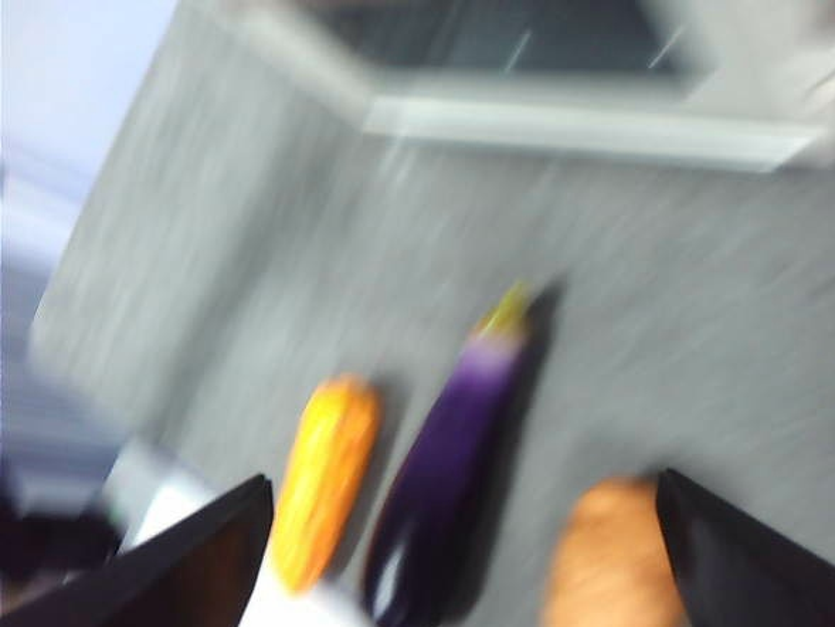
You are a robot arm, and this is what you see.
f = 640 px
To get my fingers lined up with the eggplant at pixel column 424, row 525, which way and how far do I move sideways? -> Estimate: 2.1 cm left.
tell me up or down in the wrist image to point at the eggplant at pixel column 424, row 525 -> Down, in the camera frame.
Question for the scene: gripper goes 30 cm ahead in its facing direction — is the eggplant at pixel column 424, row 525 still beyond it? -> No
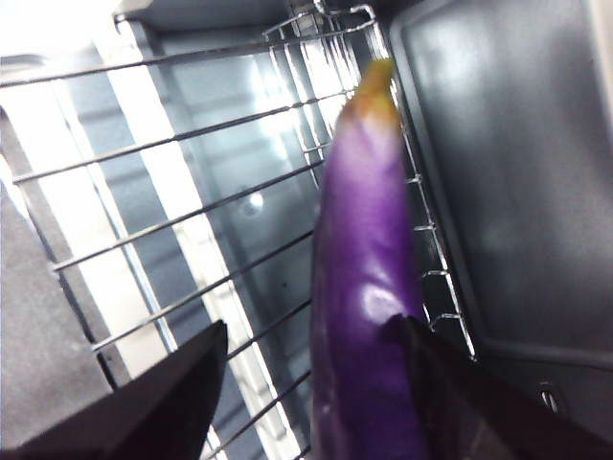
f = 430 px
To get my fingers lined up with the eggplant at pixel column 369, row 327, which way and how far do I move sideways? -> Estimate: 1.4 cm right.
